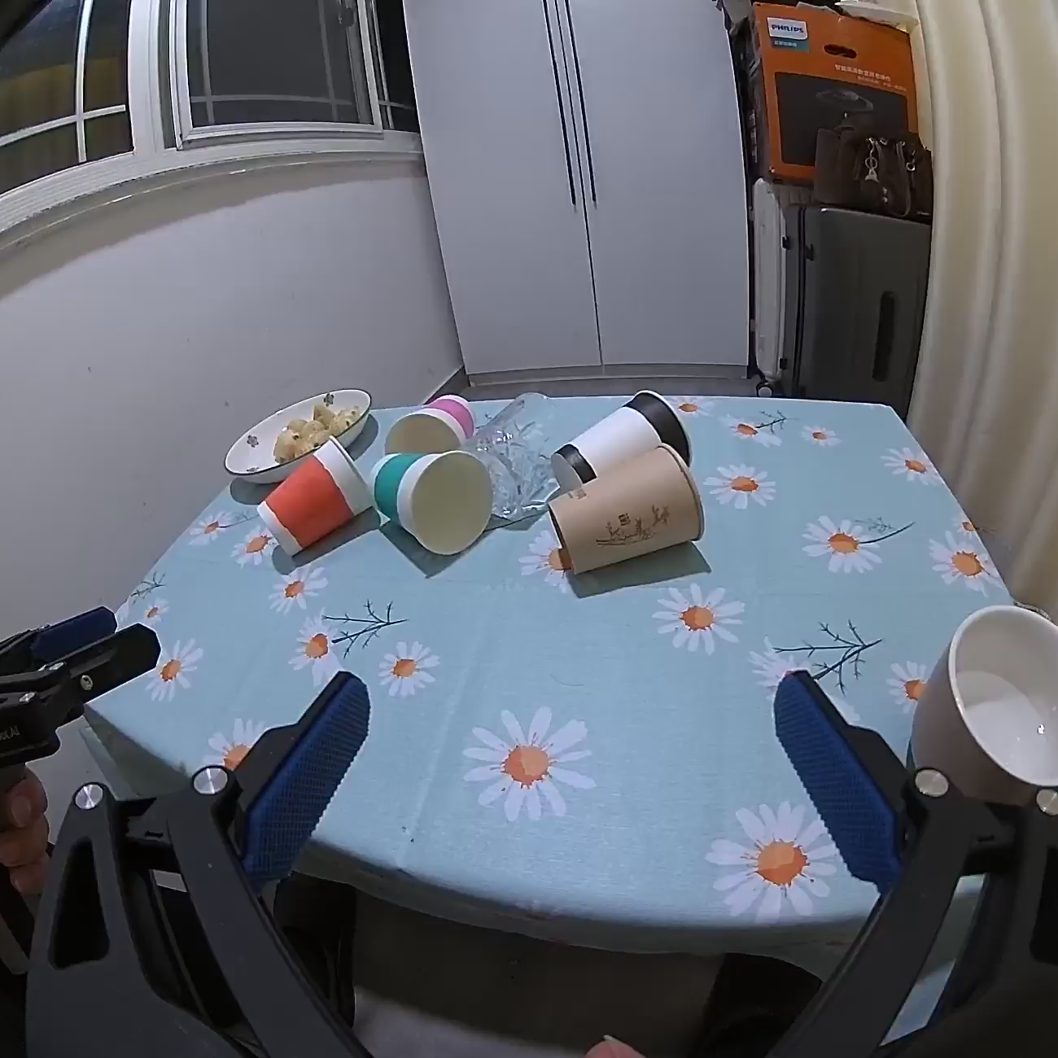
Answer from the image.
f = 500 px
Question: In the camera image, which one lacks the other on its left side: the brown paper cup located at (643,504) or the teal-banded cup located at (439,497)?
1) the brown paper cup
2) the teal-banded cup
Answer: 2

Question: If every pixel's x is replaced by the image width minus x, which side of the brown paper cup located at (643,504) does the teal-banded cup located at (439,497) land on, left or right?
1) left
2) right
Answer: 2

